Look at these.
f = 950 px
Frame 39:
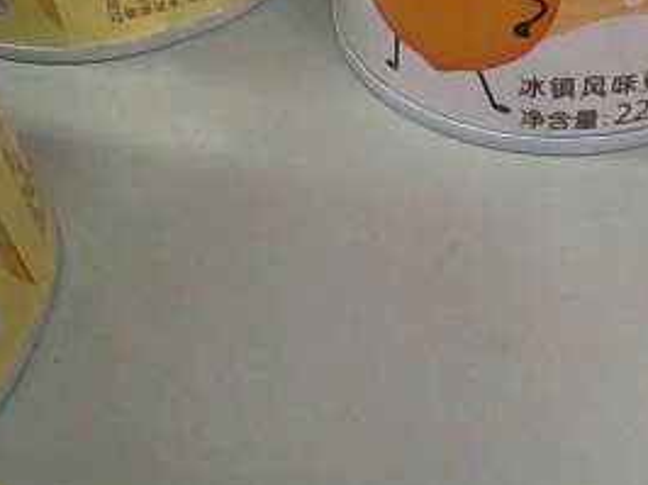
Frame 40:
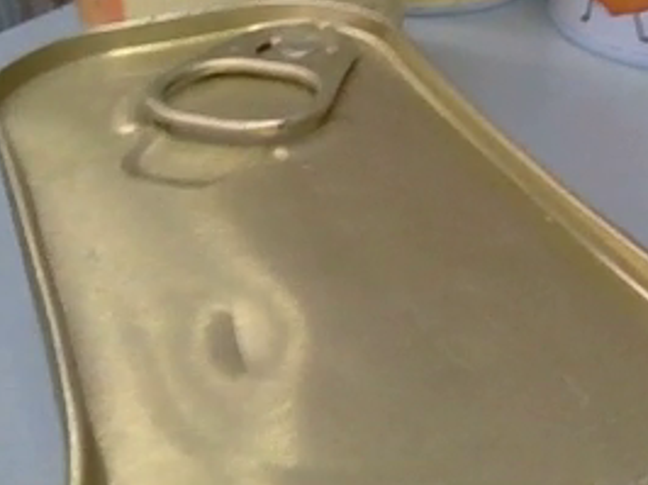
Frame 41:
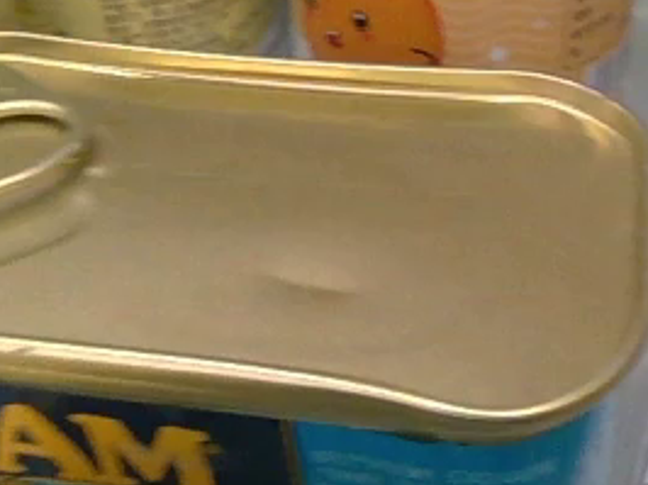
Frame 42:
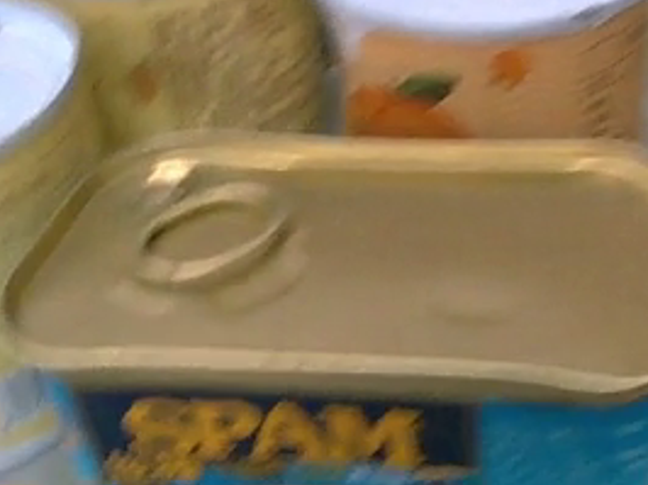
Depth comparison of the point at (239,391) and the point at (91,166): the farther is the point at (91,166).
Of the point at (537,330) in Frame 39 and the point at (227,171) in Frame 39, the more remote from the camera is the point at (227,171) in Frame 39.
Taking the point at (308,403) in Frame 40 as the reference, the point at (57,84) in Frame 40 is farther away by five centimetres.
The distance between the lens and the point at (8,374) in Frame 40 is sixteen centimetres.
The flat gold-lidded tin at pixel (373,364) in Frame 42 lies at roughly thirteen centimetres from the camera.
